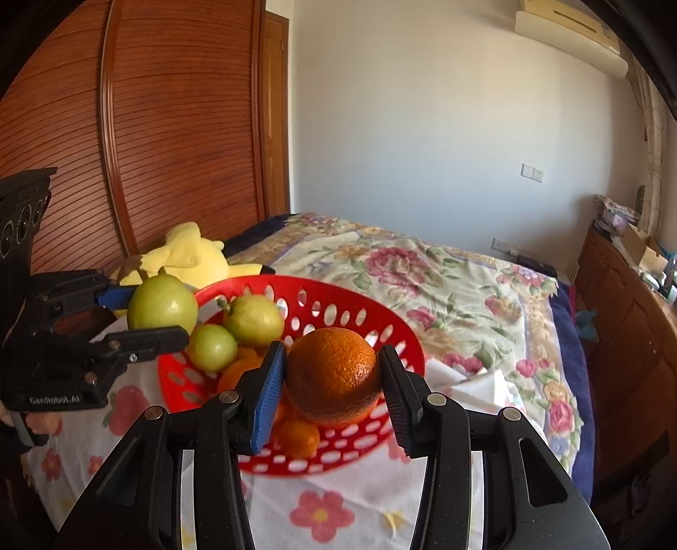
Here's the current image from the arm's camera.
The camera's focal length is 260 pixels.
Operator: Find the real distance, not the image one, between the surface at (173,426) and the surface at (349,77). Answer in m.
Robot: Around 2.175 metres.
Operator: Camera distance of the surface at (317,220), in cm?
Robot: Around 133.7 centimetres.
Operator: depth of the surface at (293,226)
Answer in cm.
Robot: Around 127.3 centimetres.
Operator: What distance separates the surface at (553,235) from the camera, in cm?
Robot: Around 138.9 centimetres.
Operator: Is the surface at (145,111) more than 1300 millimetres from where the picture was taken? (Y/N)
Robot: N.
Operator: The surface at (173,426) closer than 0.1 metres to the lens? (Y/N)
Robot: Y.
